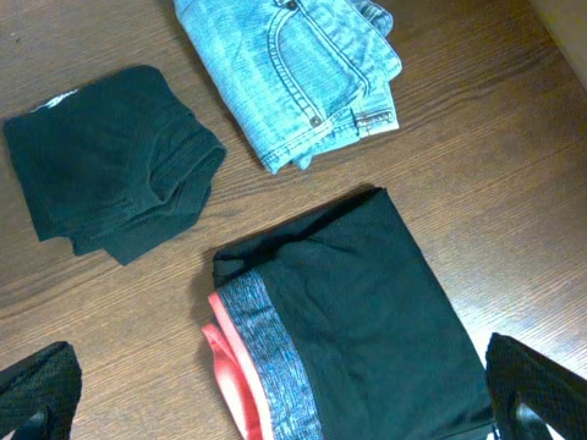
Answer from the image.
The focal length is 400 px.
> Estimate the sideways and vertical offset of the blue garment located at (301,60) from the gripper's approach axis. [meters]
Right: 0.029 meters, then up: 0.053 meters
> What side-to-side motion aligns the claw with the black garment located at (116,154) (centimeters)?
Left: 12.9 centimeters
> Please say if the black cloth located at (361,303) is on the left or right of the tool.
Right
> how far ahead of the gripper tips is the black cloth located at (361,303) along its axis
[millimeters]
204 millimeters
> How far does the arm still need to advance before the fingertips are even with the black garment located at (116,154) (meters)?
0.255 meters
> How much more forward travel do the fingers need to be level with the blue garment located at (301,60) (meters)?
0.305 meters
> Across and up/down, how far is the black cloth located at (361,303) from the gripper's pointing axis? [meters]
Right: 0.078 meters, then down: 0.133 meters
